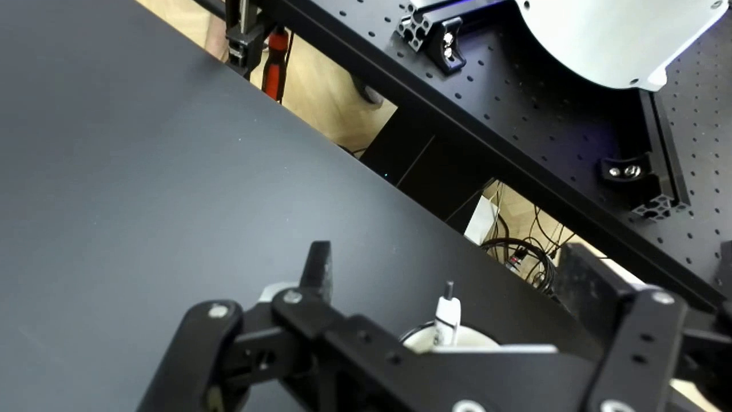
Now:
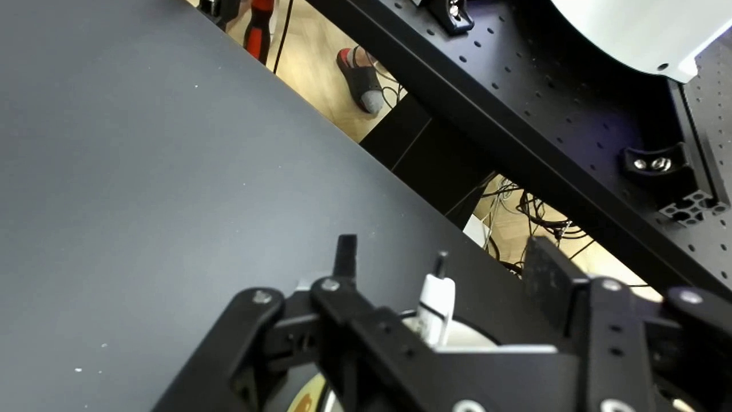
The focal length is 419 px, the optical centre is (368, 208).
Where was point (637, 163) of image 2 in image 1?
[612, 171]
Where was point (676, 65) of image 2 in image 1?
[646, 78]
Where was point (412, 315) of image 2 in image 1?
[431, 325]
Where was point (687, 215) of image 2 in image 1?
[656, 213]
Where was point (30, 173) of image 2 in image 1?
[130, 231]
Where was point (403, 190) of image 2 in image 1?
[415, 208]
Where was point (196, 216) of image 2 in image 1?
[255, 250]
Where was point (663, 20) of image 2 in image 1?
[629, 45]
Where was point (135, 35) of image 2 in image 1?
[185, 101]
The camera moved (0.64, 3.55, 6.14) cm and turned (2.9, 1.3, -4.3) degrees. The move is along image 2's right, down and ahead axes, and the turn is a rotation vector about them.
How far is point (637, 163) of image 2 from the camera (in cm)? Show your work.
In image 1: (612, 171)
Lens distortion: small
Corrected for the turn = (612, 171) rotated by (-2.9, -1.3, 4.3) degrees = (600, 210)
Shift in y = 210 - 163 = 47 px
Pixels from centre = 210 - 208 = 2 px
Depth = (focal length * move down - pixels from centre * move ahead) / shift = (419 * 3.55 - 2 * 6.14) / 47 = (1487.45 - 12.28) / 47 = 1475.17 / 47 = 31.4 cm
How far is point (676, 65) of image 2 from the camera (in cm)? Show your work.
In image 1: (646, 78)
Lens distortion: small
Corrected for the turn = (646, 78) rotated by (-2.9, -1.3, 4.3) degrees = (637, 123)
Shift in y = 123 - 65 = 58 px
Pixels from centre = 123 - 208 = -85 px
Depth = (focal length * move down - pixels from centre * move ahead) / shift = (419 * 3.55 - (-85) * 6.14) / 58 = (1487.45 - (-521.9)) / 58 = 2009.35 / 58 = 34.6 cm
